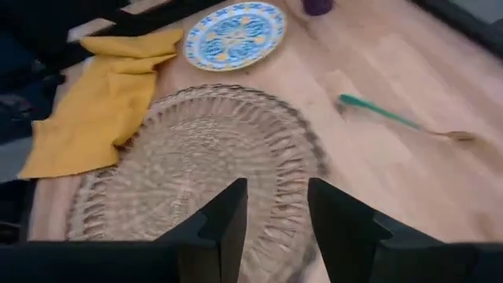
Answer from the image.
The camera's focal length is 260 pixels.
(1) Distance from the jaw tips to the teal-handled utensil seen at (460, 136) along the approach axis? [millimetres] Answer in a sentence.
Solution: Along the tool axis, the teal-handled utensil seen at (460, 136) sits beyond the tool tip by 195 millimetres.
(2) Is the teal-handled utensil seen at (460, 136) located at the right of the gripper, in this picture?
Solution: Yes.
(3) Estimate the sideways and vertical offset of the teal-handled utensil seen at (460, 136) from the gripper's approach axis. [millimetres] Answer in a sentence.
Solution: The alignment correction needed for the teal-handled utensil seen at (460, 136) in the tool frame is 241 millimetres right and 44 millimetres down.
